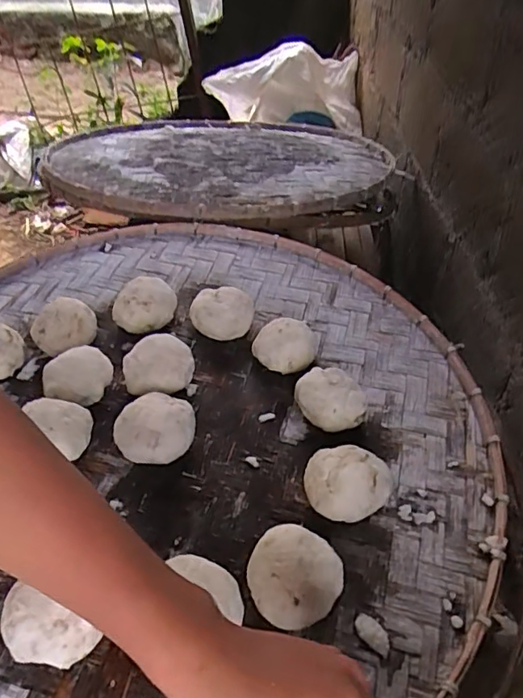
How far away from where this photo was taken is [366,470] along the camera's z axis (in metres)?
0.478

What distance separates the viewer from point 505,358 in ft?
2.446

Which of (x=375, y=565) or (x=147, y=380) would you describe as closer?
(x=375, y=565)

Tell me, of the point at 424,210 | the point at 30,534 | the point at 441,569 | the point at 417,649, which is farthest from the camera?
the point at 424,210

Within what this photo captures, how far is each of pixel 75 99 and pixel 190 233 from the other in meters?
1.539

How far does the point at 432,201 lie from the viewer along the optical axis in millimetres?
998

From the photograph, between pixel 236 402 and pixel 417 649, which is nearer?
pixel 417 649

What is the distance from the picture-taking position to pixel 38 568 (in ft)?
1.000

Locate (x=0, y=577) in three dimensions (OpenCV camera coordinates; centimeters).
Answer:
(-22.9, 20.0, 45.7)

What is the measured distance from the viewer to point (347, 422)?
1.822 feet

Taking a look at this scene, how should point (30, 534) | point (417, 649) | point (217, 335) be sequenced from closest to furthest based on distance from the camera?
1. point (30, 534)
2. point (417, 649)
3. point (217, 335)

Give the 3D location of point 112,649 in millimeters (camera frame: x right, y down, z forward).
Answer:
(-121, 244, 423)

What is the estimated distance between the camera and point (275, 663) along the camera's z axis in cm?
29.2

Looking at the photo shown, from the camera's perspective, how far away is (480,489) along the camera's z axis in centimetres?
52.9

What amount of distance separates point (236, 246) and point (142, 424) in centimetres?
35.8

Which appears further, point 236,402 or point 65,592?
point 236,402

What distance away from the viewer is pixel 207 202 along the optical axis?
84.4cm

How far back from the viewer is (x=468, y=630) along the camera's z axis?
437 millimetres

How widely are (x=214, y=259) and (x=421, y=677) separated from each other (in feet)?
1.829

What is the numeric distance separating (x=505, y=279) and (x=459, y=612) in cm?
48.3

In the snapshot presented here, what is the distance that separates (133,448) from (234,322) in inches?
8.14

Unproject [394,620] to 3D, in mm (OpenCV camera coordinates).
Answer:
(112, 229, 441)

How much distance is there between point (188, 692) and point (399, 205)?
107.8 centimetres
